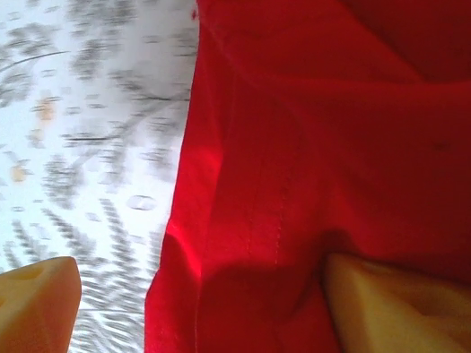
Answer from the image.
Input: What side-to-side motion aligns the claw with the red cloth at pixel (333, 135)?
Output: Right: 2.8 cm.
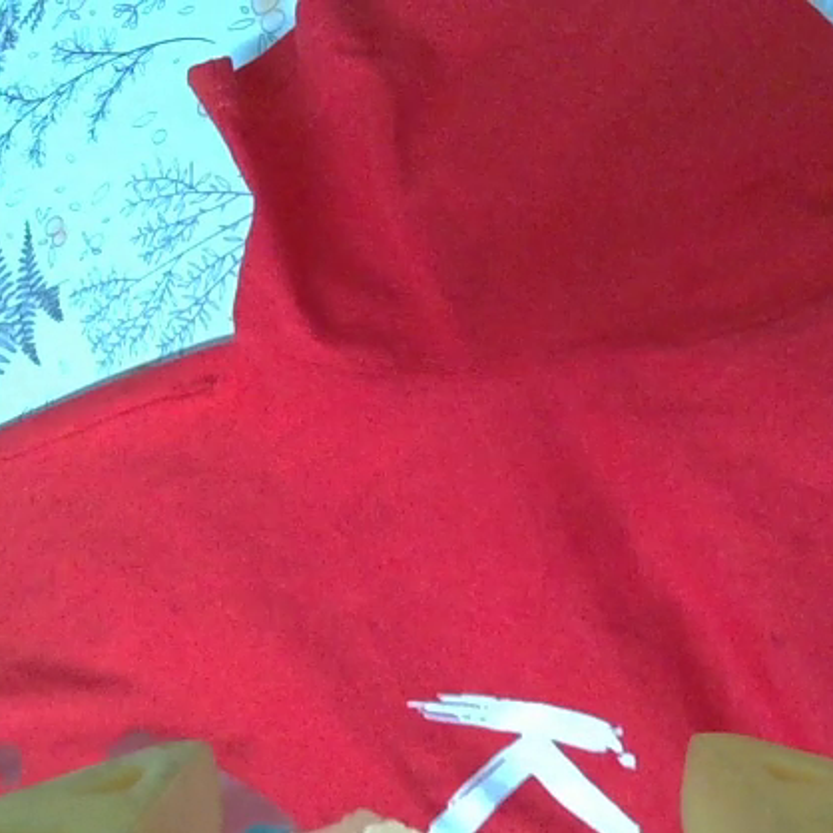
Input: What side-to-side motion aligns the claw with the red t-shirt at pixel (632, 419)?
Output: Right: 5.1 cm.
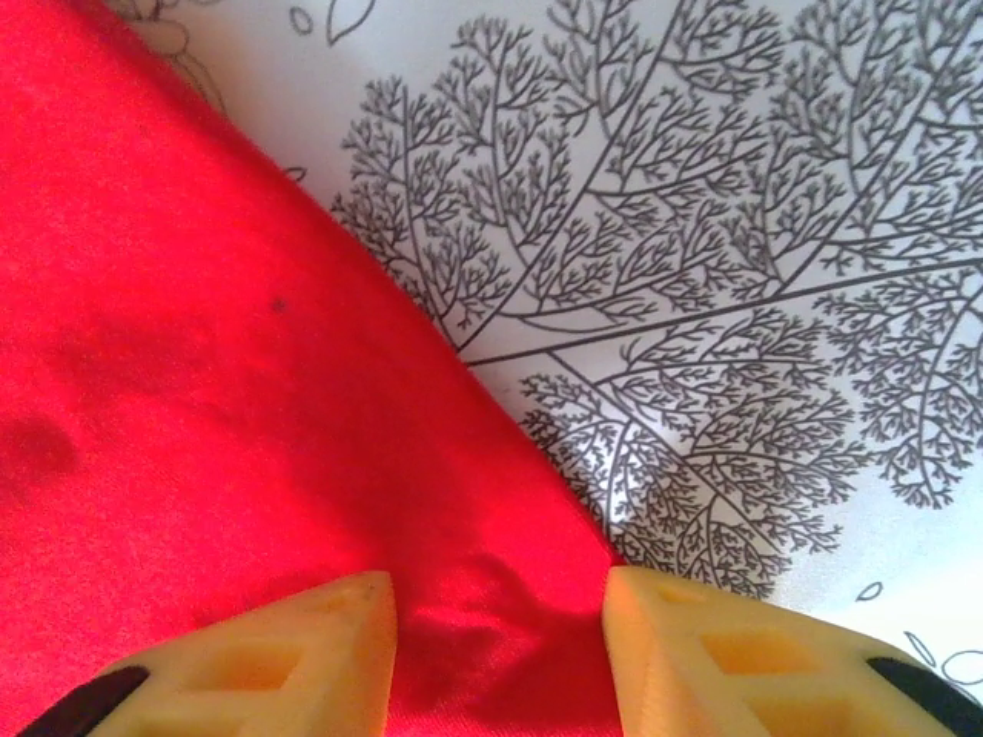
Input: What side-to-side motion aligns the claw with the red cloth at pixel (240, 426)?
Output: Left: 3.9 cm.
